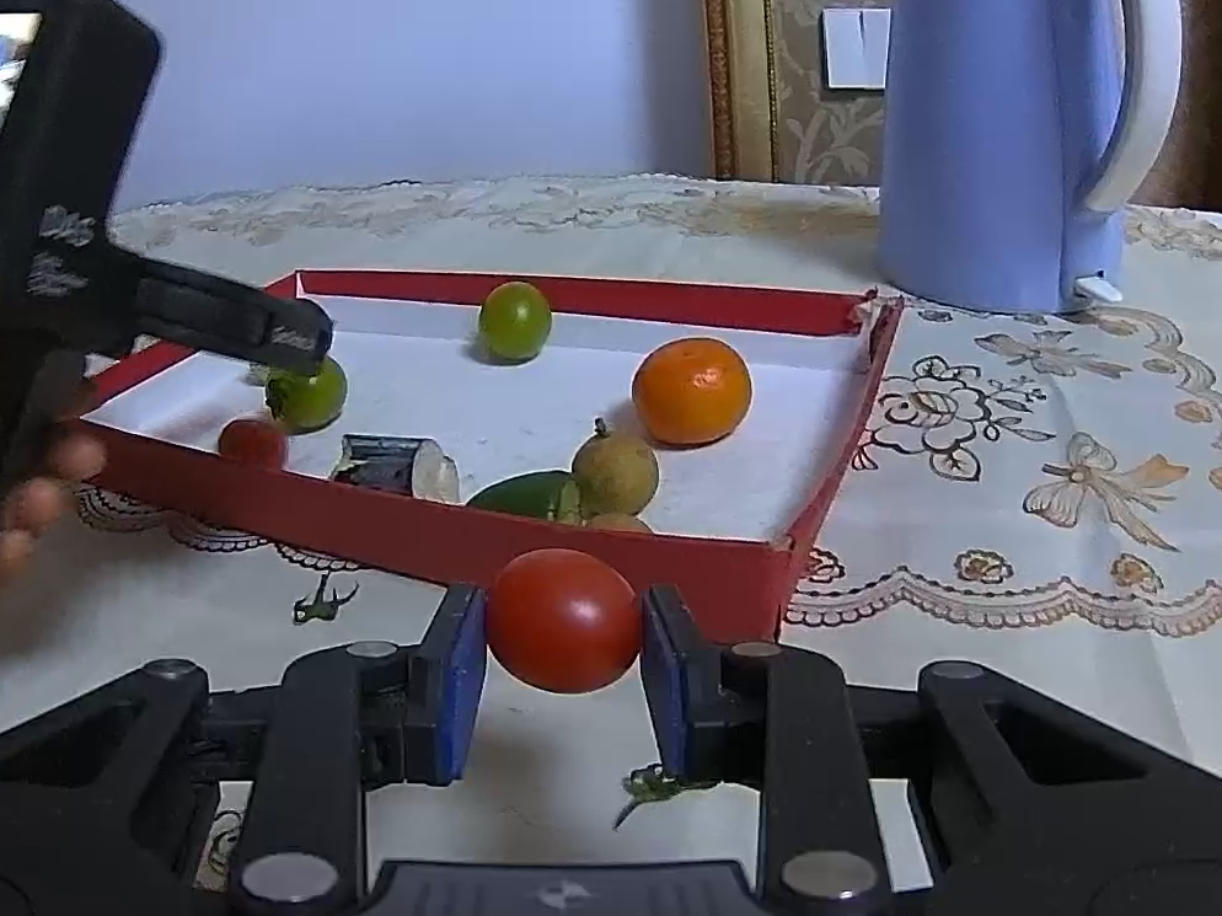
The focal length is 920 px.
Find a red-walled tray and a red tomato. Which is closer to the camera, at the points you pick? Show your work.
Red-walled tray: pixel (739, 585), depth ~ 22.9 cm
Red tomato: pixel (561, 612), depth ~ 12.8 cm
Compare the depths: 12.8 < 22.9
Closer to the camera: red tomato
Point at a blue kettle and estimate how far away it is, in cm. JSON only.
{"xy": [1025, 135], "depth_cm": 40.8}
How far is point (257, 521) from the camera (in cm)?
30.5
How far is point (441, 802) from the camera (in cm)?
19.7
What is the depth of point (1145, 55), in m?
0.334
